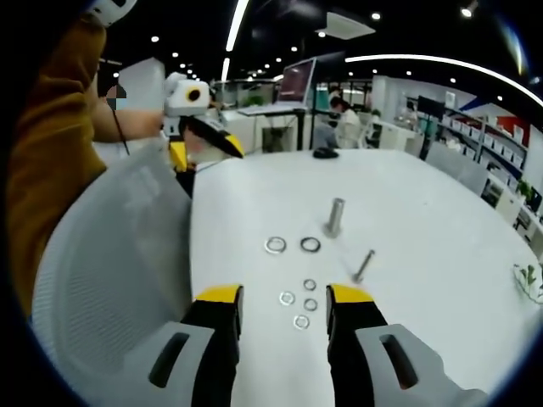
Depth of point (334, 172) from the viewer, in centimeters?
around 54.9 cm
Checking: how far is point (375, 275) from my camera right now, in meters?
around 0.229 m
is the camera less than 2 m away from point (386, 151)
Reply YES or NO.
YES
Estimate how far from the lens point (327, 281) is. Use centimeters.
around 22.9 cm
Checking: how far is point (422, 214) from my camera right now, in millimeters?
around 359 mm
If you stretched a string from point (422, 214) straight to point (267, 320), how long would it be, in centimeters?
around 44.3 cm
